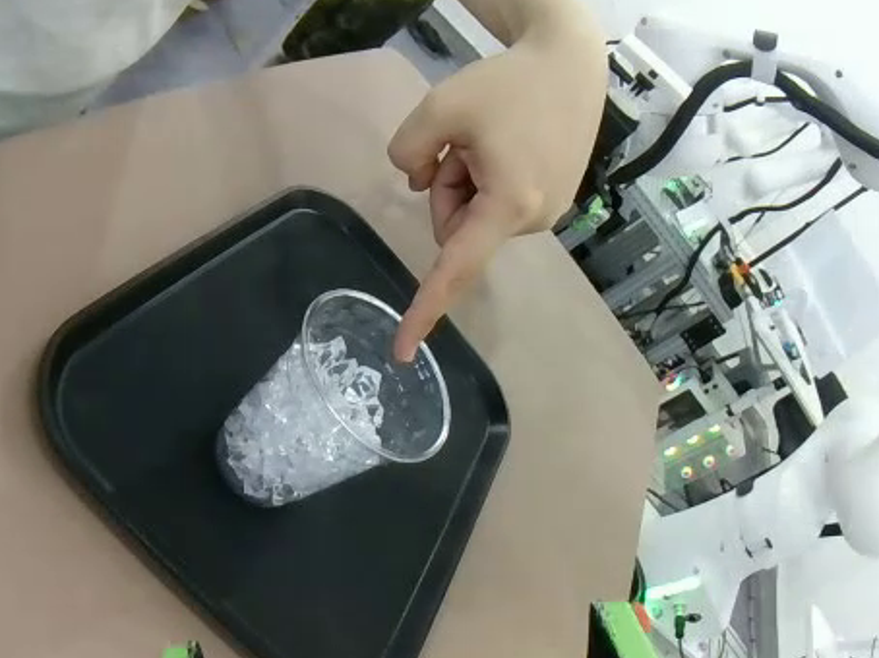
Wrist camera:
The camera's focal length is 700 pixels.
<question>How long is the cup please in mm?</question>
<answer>About 117 mm.</answer>
